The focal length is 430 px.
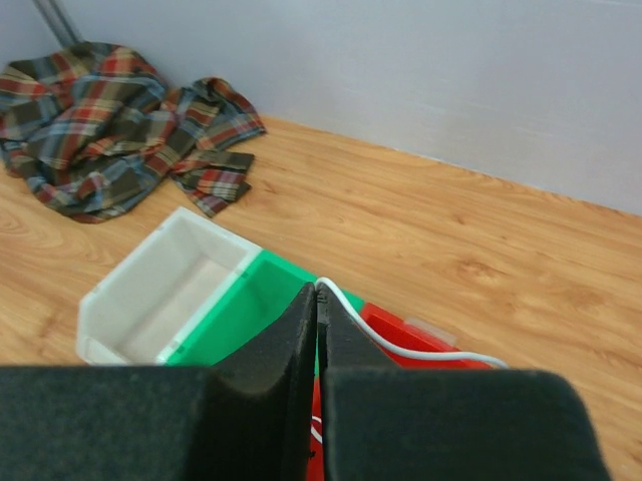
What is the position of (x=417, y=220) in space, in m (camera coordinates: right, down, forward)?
(0.122, -0.025, 0.538)

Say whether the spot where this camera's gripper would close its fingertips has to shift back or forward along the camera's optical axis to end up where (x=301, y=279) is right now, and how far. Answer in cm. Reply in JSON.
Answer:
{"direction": "forward", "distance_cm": 26.7}

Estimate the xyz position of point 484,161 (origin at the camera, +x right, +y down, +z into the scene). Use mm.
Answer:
(215, -103, 557)

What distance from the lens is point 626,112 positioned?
42.3cm

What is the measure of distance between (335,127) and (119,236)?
337 millimetres

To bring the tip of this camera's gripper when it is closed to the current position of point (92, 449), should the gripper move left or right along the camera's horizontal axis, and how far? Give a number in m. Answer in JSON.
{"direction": "left", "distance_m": 0.016}

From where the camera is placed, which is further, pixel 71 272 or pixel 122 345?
pixel 71 272

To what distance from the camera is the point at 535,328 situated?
0.438 metres

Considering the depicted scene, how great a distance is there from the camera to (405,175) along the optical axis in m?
0.585

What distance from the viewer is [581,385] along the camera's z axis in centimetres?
39.9

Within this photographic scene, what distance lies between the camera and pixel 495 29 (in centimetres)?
42.6

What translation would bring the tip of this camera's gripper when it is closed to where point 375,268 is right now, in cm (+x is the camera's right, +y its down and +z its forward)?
(6.4, 1.4, 35.5)

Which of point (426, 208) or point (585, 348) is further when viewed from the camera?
point (426, 208)

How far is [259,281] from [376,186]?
0.227m

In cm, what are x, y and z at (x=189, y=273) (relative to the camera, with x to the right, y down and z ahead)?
(-15.8, 3.9, 52.6)

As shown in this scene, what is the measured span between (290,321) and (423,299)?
1.272 feet

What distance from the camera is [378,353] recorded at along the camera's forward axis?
3.43 inches

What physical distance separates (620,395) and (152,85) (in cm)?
74.8

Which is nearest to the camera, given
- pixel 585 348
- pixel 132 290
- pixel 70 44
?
pixel 585 348

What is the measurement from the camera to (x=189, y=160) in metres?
0.633

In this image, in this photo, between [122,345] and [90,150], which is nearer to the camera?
[122,345]

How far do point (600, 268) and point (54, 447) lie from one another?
1.803 ft

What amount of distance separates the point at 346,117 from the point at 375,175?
99mm

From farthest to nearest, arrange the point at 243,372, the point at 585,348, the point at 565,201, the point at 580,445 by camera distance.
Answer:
the point at 565,201
the point at 585,348
the point at 243,372
the point at 580,445

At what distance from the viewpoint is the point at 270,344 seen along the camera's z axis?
0.302 feet

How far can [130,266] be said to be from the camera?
453 mm

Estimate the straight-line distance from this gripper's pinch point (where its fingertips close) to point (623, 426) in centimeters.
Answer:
38.3
